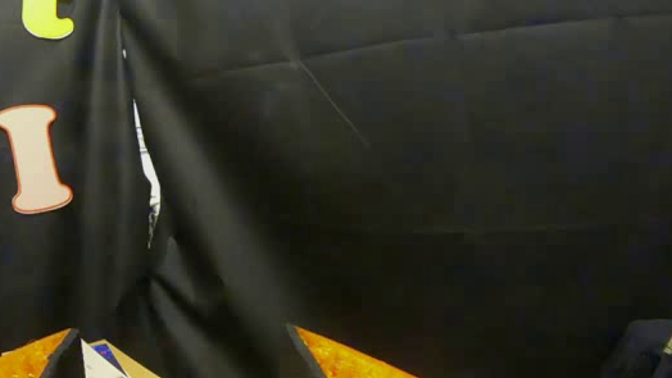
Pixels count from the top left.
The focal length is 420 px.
1. Let me know the depth of the point at (12, 94). Roughly is fine.
0.73 m.
2. How far does the camera sit from the point at (417, 363)? Roughly is fine.
0.79 m.
3. Depth ordering question: the point at (266, 197) in front of the point at (484, 320) relative to the camera? Answer yes or no.
No.
